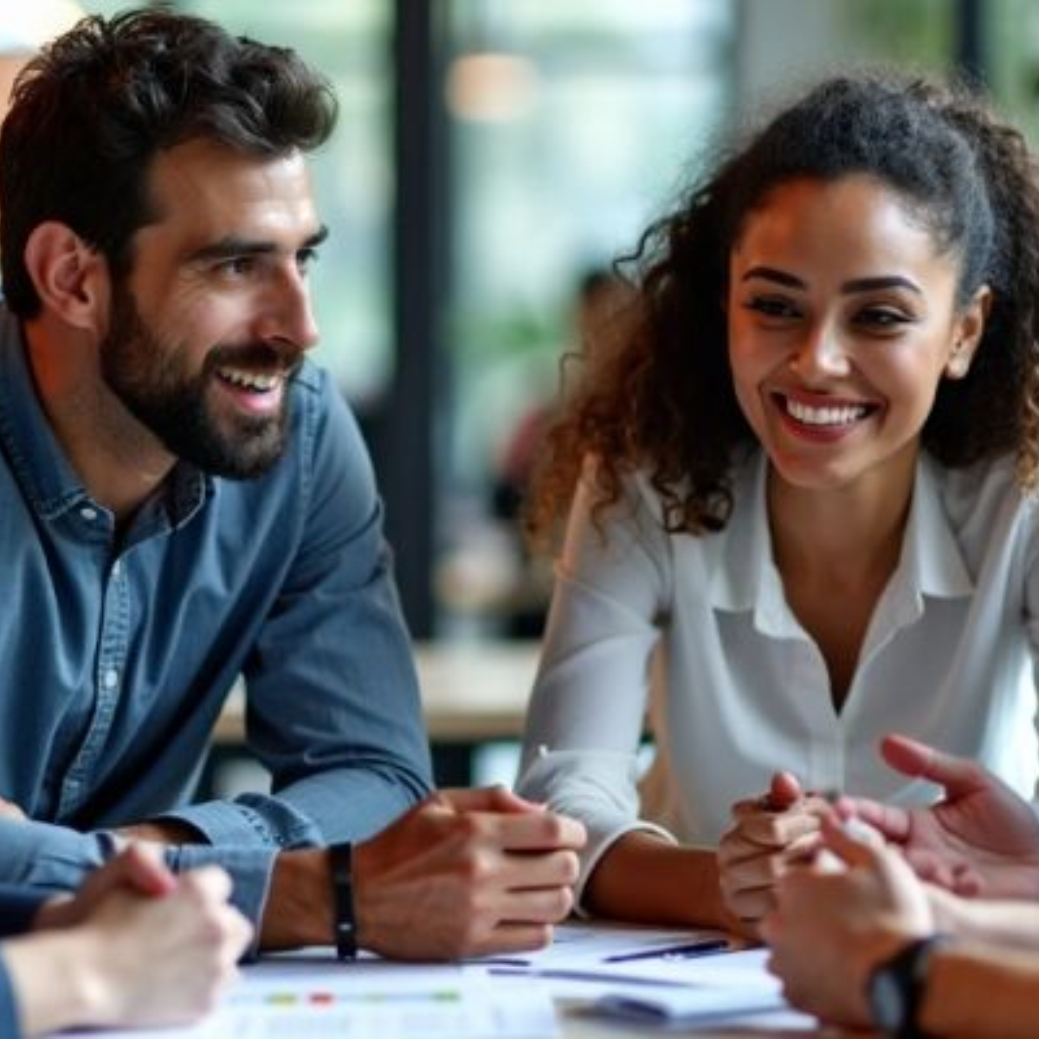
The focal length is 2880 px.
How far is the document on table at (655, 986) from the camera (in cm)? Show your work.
Edge pixels: (498, 969), (780, 992)
Real size ~ 20.4 cm
Size in the image = sqrt((780 - 498)**2 + (992 - 969)**2) = 283 px
Depth = focal length * real size / size in the image = 2880 * 20.4 / 283 = 207.6 cm
